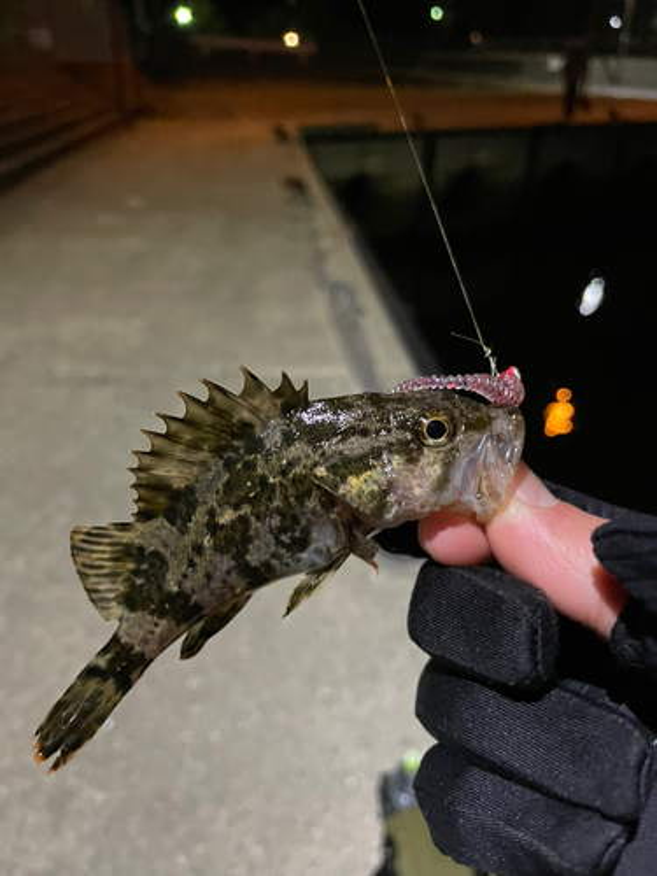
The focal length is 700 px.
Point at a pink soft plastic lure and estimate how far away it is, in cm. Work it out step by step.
Location: (473, 384)
Edge pixels: (393, 388), (522, 388)
Size in pixels = 522 − 393 = 129 px
True size ≈ 3.4 cm
Distance from the camera = focal length × true size ÷ size in pixels = 700 × 3.4 ÷ 129 = 18.4 cm
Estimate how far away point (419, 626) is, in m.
0.215
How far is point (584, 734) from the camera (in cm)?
20.5
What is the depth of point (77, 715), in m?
0.176
